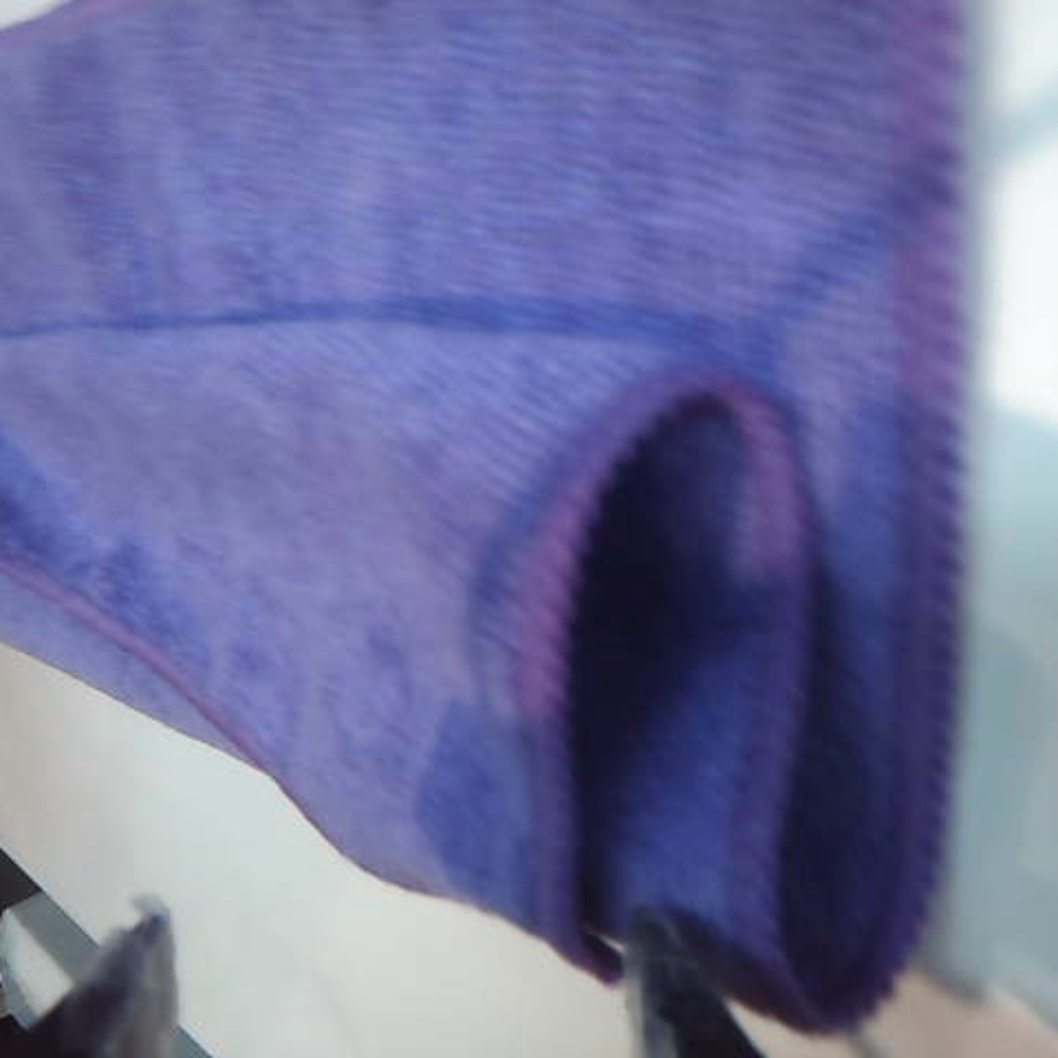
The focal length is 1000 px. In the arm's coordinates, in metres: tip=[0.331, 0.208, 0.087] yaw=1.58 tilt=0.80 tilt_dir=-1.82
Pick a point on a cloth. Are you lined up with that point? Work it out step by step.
Cloth: pixel (426, 395)
Going straight down, the gripper lands at: (642, 766)
Error right in the picture ≈ -0.035 m
Error up in the picture ≈ 0.039 m
Picture right, in the arm's axes = (cos(yaw), sin(yaw)) = (cos(1.58), sin(1.58)) = (-0.009, 1.000)
Picture up, in the arm's axes = (-sin(yaw), cos(yaw)) = (-1.000, -0.009)
Move = error right · picture right + error up · picture up = -0.035 · (-0.009, 1.000) + 0.039 · (-1.000, -0.009) = (-0.039, -0.035) m
Target = tip + move = (0.331, 0.208) + (-0.039, -0.035) = (0.292, 0.173) m
Distance to move = √((-0.039)² + (-0.035)²) = 0.052 m
Lined up (within 0.02 m)? 0.052 ≥ 0.02, so no
